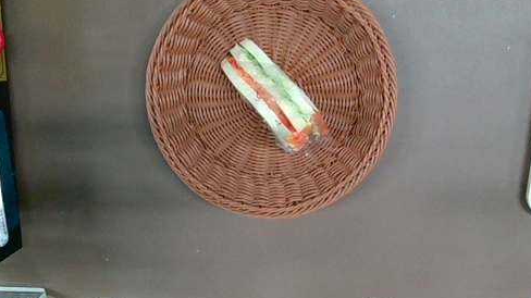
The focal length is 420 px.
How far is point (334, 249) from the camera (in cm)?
60.2
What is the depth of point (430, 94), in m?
0.54
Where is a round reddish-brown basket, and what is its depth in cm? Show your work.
Position in the image: (317, 30)
Edge pixels: (146, 91), (396, 91)
Size in pixels = 396 − 146 = 250 px
Physical size ≈ 29.2 cm
Distance = focal length × physical size ÷ size in pixels = 420 × 29.2 ÷ 250 = 49.1 cm
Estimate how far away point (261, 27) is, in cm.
50.9
